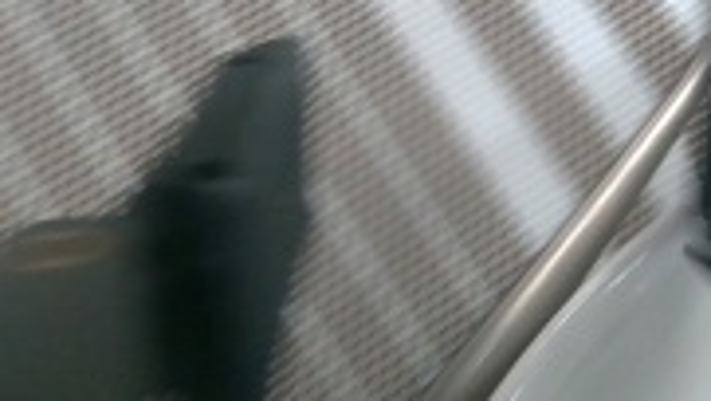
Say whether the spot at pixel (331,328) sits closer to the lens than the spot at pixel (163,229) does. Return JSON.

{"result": false}

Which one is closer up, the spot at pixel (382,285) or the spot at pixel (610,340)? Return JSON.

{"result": "spot at pixel (610,340)"}

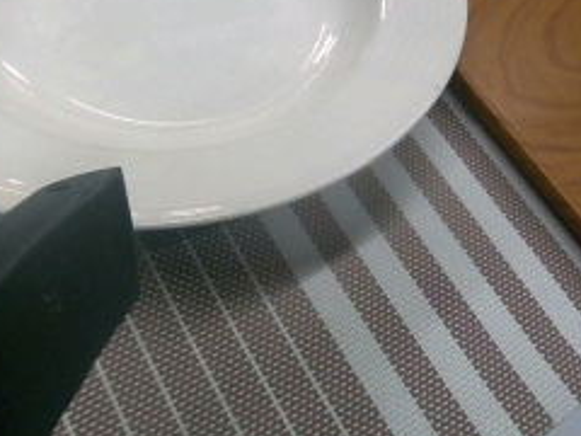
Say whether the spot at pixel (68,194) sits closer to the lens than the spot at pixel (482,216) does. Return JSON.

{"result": true}

